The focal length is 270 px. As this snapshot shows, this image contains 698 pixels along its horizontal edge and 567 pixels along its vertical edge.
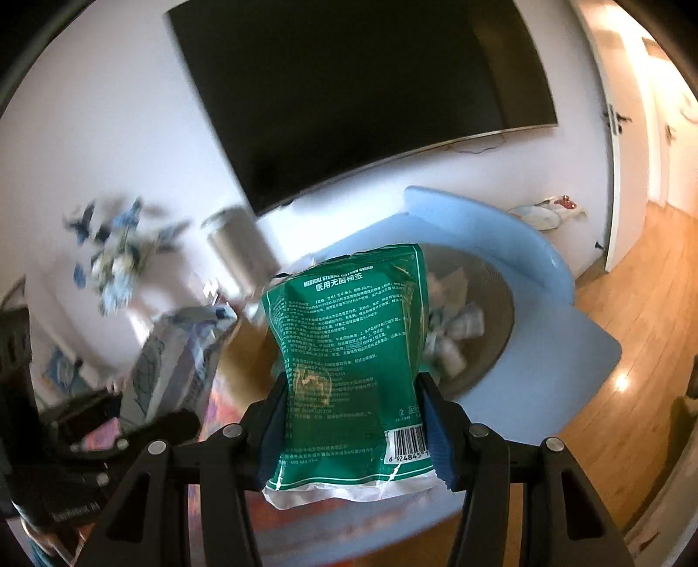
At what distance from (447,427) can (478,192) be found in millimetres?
815

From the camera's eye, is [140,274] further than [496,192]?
No

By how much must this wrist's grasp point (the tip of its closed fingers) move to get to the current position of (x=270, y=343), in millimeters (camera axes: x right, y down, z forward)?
(-93, 1, 162)

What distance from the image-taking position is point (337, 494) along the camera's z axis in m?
0.102

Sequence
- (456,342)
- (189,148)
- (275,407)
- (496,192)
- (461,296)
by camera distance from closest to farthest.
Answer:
(275,407) < (456,342) < (461,296) < (189,148) < (496,192)

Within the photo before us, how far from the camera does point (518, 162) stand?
0.684 metres

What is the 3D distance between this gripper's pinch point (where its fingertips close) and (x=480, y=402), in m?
0.180

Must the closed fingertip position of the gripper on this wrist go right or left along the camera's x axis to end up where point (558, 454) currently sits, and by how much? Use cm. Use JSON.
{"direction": "right", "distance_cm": 6.4}

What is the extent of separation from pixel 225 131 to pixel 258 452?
1.637 feet

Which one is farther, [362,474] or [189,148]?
[189,148]

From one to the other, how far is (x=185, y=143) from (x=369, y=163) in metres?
0.395

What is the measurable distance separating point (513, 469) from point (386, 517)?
0.593 ft

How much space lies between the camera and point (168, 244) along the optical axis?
0.500 metres

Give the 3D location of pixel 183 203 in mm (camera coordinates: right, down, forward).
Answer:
(-370, -232, 472)

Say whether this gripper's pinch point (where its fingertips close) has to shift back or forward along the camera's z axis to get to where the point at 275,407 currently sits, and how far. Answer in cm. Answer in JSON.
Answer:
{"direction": "back", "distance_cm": 3.7}

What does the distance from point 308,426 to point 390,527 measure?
168 millimetres

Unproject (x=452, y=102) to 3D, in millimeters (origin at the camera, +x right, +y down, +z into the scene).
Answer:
(225, -464, 441)

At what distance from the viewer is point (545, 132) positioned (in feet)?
2.105

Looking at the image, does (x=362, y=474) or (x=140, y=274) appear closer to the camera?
(x=362, y=474)

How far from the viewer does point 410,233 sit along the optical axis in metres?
0.555

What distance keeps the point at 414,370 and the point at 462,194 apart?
0.741 m

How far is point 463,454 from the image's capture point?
69 millimetres

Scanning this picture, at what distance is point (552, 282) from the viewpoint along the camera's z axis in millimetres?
299

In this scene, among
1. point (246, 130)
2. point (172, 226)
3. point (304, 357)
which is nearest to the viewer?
point (304, 357)

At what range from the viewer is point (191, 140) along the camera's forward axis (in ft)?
1.335

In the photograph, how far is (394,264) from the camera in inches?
5.54

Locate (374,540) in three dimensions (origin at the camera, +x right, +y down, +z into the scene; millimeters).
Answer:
(19, 199, 169)
